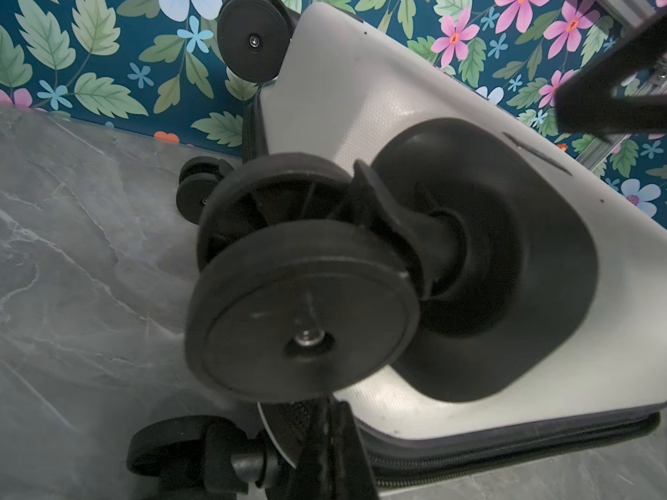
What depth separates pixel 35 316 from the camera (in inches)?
9.05

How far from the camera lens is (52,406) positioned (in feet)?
0.66

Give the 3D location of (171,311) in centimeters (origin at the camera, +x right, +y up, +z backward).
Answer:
(-13.6, -4.8, -27.0)

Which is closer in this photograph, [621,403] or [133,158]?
[621,403]

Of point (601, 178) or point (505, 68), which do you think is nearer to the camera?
point (505, 68)

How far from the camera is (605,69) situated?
101 millimetres

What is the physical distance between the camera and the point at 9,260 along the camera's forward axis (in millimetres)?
249

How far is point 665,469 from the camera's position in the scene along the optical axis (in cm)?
38.5

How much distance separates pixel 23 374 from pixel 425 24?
21.68 inches

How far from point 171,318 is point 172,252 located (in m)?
0.07

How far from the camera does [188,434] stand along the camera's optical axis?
182mm

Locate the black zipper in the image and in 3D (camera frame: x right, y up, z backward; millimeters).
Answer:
(512, 439), at (105, -103, -188)

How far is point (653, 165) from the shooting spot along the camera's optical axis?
2.013 feet

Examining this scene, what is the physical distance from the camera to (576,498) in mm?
307

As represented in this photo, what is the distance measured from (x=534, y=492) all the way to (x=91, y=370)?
0.38 meters

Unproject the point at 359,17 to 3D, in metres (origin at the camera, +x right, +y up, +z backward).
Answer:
(0.035, 0.295, -0.418)

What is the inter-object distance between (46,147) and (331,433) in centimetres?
43.5
